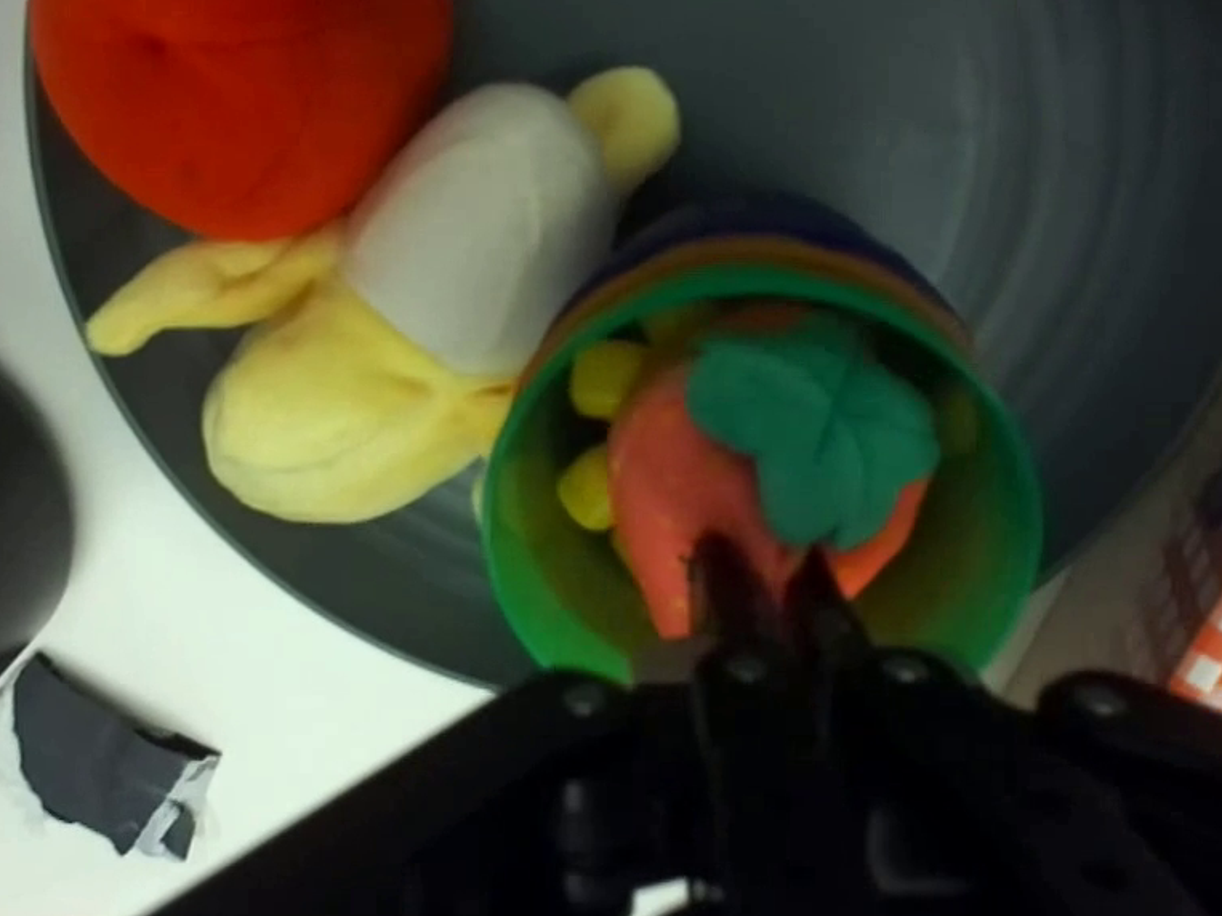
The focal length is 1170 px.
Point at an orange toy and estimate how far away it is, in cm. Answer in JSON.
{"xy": [242, 7], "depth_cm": 18.8}
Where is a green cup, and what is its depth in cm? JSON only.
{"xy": [548, 567], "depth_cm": 18.7}
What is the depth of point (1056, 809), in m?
0.096
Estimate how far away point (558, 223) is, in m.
0.206
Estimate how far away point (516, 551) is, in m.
0.183
